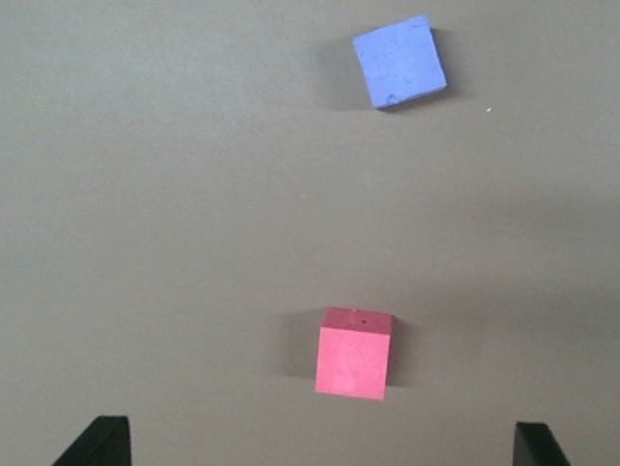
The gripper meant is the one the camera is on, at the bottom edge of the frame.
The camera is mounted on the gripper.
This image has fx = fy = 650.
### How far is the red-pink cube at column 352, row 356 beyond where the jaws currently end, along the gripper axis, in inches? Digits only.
15.0

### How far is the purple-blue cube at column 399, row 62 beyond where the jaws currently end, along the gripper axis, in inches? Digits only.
14.4

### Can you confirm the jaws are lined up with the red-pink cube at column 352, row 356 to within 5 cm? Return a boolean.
False

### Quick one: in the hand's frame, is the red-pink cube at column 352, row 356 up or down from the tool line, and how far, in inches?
down: 3.7

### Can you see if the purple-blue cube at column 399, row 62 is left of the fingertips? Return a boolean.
False

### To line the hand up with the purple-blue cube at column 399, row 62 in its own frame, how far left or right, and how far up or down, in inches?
right: 1.5, then up: 5.9

